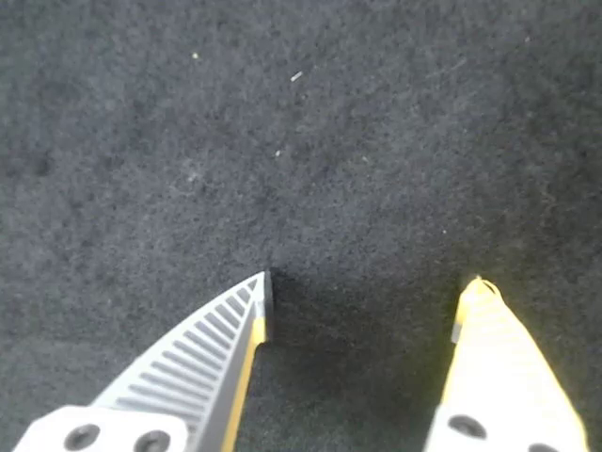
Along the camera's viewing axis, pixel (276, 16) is 11.2 cm out.
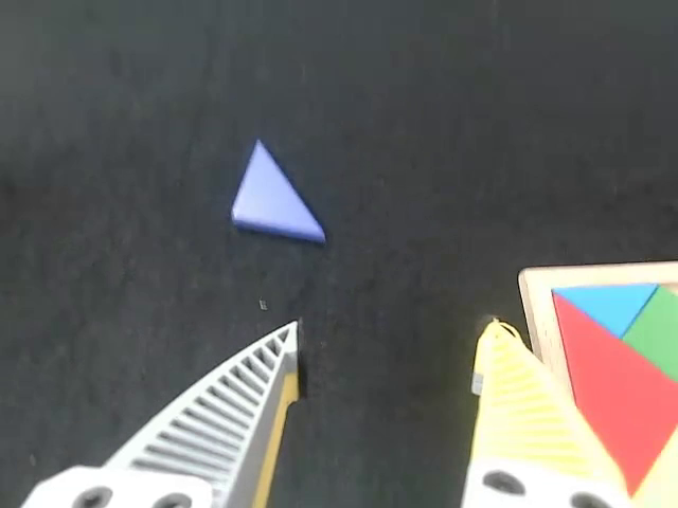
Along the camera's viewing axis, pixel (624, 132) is 24.5 cm out.
